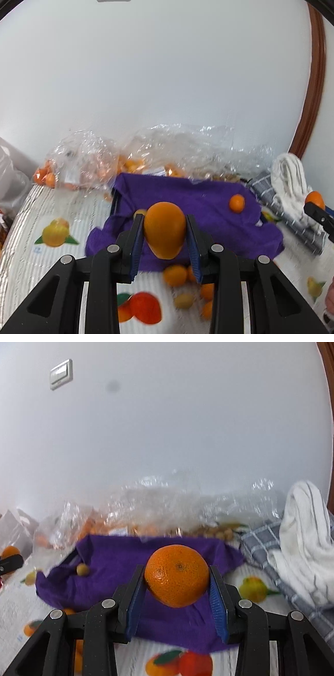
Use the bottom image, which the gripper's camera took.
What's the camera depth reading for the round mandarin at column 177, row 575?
~9.7 cm.

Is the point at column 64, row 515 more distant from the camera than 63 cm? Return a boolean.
False

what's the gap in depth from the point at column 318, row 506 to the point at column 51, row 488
~31.2 cm.

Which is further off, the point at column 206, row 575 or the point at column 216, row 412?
The point at column 216, row 412.

